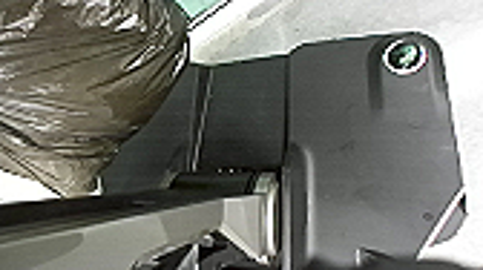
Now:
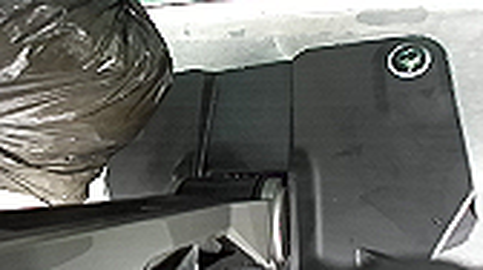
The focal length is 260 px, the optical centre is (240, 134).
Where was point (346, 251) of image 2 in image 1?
[339, 237]
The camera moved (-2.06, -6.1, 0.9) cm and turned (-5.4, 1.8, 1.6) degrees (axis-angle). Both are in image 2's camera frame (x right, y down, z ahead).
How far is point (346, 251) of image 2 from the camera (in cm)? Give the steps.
Match in image 1: (339, 237)
Lens distortion: small
With the camera's turn undone = (339, 237) rotated by (5.4, -1.8, -1.6) degrees = (329, 206)
Shift in y = 206 - 251 = -45 px
Pixels from centre = 206 - 134 = 72 px
Depth = (focal length · move down - pixels from centre · move ahead) / shift = (260 · (-6.1) - 72 · 0.9) / (-45) = (-1586 - 64.8) / (-45) = -1650.8 / (-45) = 36.7 cm
